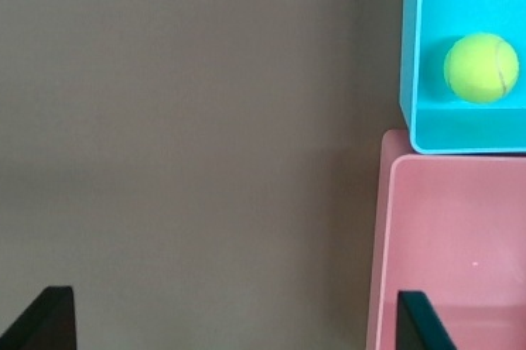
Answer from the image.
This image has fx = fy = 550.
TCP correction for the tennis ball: 19.0 cm to the right; 5.6 cm up
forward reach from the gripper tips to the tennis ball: 30.9 cm
